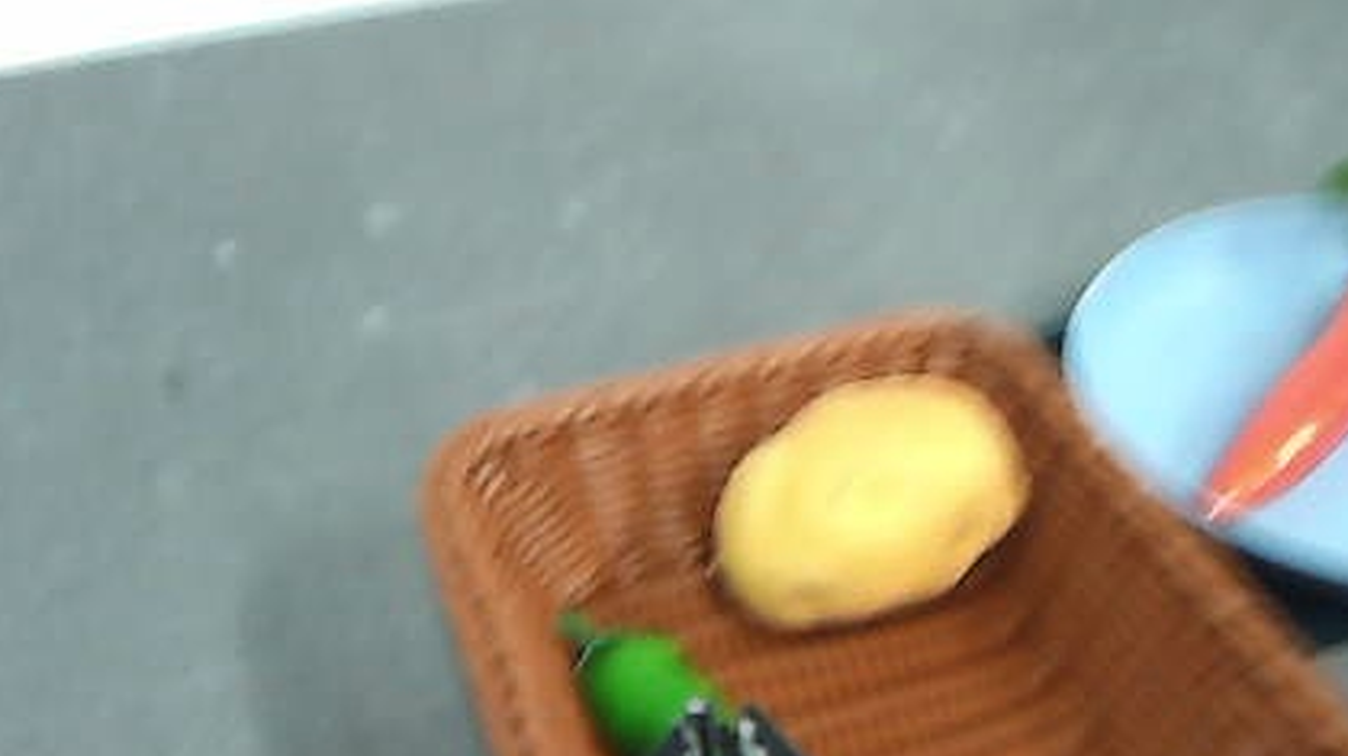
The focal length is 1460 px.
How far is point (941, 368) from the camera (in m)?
0.460
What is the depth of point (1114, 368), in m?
0.531
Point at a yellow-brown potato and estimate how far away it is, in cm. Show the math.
Pixel: (867, 506)
Opposite edges: (714, 541), (1021, 453)
Size in pixels = sqrt((1021 - 714)^2 + (541 - 453)^2) = 319 px
True size: about 9.2 cm
Distance from the camera = focal length * true size / size in pixels = 1460 * 9.2 / 319 = 42.1 cm
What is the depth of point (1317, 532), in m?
0.477
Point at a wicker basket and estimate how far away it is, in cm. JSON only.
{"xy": [1095, 741], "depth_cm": 40.4}
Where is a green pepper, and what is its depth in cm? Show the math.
Pixel: (638, 683)
Opposite edges: (585, 693), (680, 647)
Size in pixels = sqrt((680 - 585)^2 + (693 - 647)^2) = 106 px
True size: about 2.8 cm
Distance from the camera = focal length * true size / size in pixels = 1460 * 2.8 / 106 = 38.6 cm
